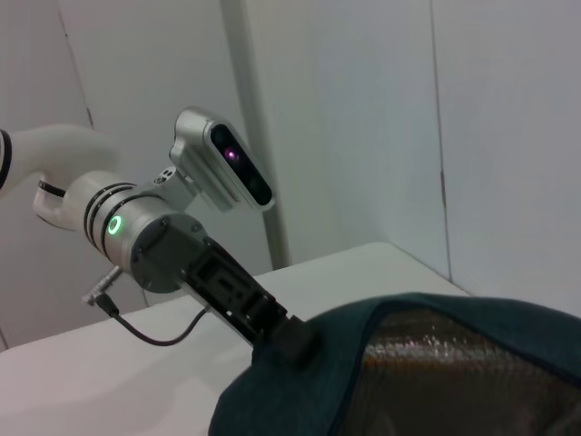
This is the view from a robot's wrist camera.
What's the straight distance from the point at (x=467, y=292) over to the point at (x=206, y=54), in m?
0.855 m.
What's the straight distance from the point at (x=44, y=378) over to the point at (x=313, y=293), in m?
0.353 m.
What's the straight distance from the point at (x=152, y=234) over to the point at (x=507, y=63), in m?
0.375 m.
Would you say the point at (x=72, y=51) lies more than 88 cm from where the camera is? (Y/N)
Y.
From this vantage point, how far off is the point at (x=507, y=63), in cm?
53.2 cm.
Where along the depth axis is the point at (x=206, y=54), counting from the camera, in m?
1.272 m.
